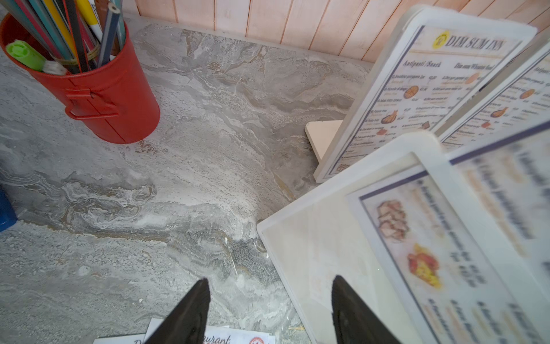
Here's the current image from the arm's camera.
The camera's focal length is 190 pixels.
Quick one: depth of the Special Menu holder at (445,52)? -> 17.8 cm
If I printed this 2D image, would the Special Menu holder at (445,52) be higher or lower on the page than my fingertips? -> higher
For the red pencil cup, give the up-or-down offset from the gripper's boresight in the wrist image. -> up 6.5 cm
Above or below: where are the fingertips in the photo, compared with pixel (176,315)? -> above
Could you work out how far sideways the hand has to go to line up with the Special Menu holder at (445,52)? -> right 16.3 cm
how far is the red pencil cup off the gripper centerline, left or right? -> left 16.6 cm
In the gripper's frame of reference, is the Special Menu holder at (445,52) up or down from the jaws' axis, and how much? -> up 10.3 cm
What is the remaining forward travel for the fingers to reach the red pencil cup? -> 14.8 cm
